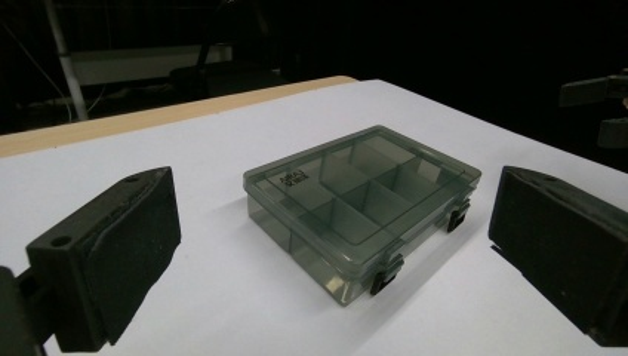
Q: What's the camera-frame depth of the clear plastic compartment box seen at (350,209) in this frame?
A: Around 26.5 centimetres.
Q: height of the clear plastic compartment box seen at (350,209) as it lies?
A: Around 5.1 centimetres.
